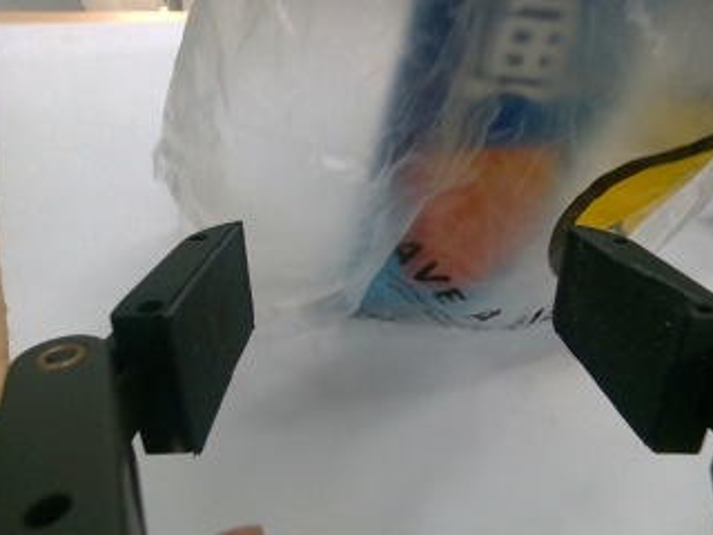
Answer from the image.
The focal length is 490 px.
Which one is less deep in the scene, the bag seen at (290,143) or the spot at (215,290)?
The spot at (215,290).

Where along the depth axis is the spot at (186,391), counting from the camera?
0.079 meters.

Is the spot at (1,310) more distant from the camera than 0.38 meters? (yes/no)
No.

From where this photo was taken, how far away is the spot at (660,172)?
0.180 meters.

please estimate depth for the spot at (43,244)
0.253 meters.

